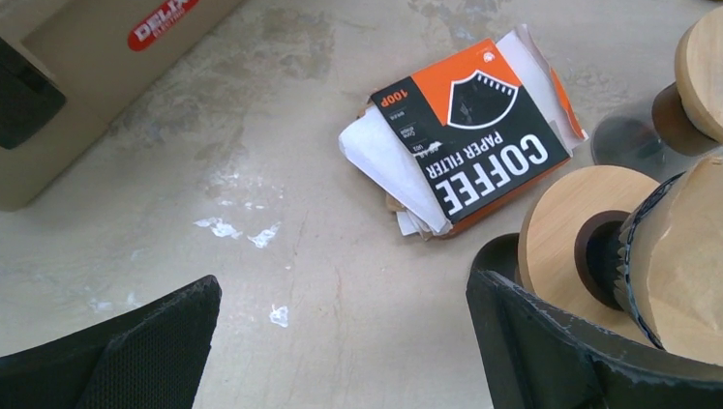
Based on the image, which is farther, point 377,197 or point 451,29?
point 451,29

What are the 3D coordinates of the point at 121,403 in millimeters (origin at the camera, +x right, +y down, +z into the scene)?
(-50, 41, 86)

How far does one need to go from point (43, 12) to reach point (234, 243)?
0.664ft

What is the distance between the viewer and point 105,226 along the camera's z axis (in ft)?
1.175

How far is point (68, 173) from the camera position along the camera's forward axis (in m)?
0.366

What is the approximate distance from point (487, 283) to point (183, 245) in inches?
11.84

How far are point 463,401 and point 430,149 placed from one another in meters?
0.216

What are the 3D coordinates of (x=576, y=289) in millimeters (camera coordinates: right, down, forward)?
(124, 49, 234)

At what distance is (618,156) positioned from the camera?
0.416 metres

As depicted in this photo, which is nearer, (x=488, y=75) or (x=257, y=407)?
(x=257, y=407)

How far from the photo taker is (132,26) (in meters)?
0.316

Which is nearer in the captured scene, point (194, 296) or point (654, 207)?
point (194, 296)

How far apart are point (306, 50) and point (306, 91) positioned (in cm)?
4.5

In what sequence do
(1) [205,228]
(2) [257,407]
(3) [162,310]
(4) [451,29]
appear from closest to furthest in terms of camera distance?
1. (3) [162,310]
2. (2) [257,407]
3. (1) [205,228]
4. (4) [451,29]

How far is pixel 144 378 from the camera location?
9.6cm

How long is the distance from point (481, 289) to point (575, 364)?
0.194ft

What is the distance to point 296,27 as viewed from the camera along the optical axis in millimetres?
423

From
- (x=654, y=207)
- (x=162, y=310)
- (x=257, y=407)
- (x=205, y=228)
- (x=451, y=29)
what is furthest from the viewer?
(x=451, y=29)

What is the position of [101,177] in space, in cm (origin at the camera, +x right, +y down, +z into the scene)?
(-22.7, -2.4, 36.8)

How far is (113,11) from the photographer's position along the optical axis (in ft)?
0.961

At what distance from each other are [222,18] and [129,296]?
0.882 ft

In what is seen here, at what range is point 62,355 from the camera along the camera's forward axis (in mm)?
79

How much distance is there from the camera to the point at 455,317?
365mm
